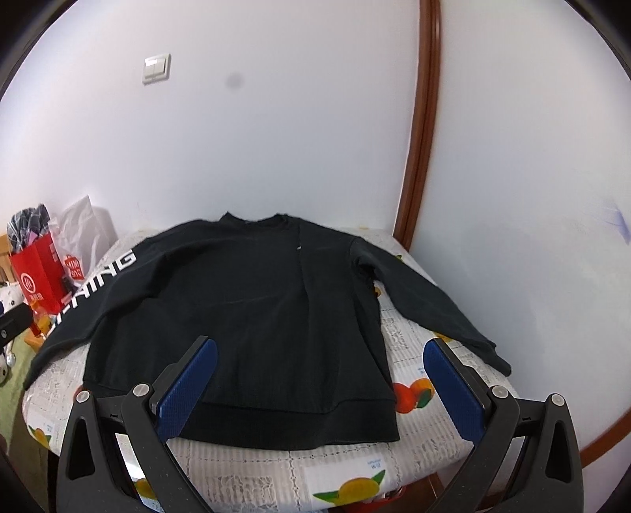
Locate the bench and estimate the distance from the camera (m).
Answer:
(355, 478), 0.202 m

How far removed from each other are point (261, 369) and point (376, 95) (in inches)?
28.54

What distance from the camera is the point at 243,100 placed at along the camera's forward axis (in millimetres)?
520

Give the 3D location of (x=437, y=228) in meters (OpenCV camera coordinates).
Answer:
(0.333, -0.121, 0.629)

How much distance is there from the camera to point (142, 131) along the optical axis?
0.49m

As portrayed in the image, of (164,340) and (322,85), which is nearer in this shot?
(164,340)

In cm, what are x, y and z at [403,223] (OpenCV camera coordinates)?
(27.6, -15.8, 76.1)

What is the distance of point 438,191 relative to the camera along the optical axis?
60.3cm

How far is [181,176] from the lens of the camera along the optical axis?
59.6 cm

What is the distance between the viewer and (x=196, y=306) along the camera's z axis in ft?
1.31

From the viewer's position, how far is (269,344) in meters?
0.35

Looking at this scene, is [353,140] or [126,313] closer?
[126,313]

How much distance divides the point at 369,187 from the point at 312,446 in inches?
27.37

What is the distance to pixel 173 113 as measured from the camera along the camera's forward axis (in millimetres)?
489

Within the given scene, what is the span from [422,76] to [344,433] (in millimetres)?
843

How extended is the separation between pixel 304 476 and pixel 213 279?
1.304 feet

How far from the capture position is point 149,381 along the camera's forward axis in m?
0.26

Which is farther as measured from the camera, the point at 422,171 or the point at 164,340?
the point at 422,171
